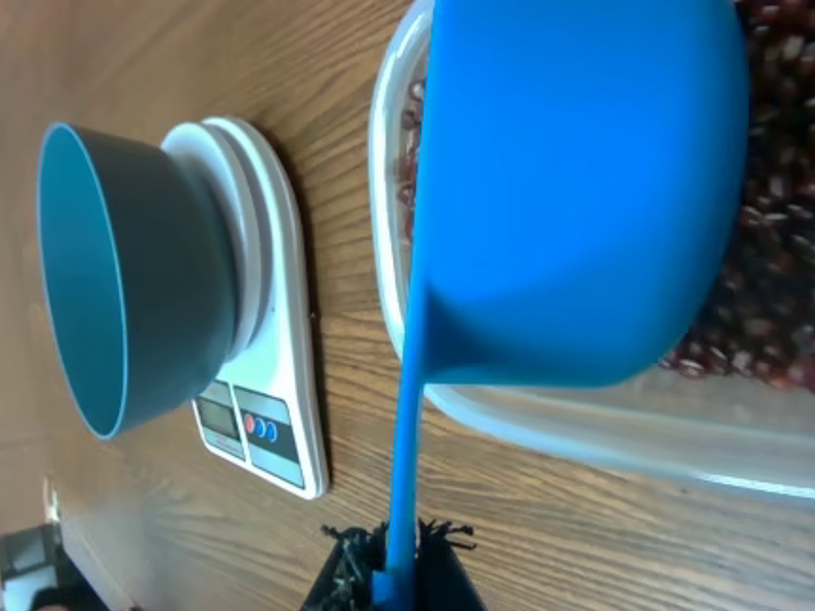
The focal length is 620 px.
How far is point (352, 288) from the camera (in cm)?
31.4
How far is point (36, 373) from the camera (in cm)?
101.2
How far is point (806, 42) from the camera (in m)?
0.128
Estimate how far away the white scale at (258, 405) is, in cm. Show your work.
Real size ≈ 21.5 cm
Opposite edges: (224, 118), (265, 477)
Size in pixels = √((265 - 224)² + (477 - 118)²) = 361 px
Distance = focal length × real size / size in pixels = 620 × 21.5 / 361 = 36.9 cm
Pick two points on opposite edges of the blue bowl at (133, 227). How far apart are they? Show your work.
Real size ≈ 13.5 cm
Opposite edges: (116, 138), (161, 412)
Size in pixels = √((161 - 116)² + (412 - 138)²) = 278 px
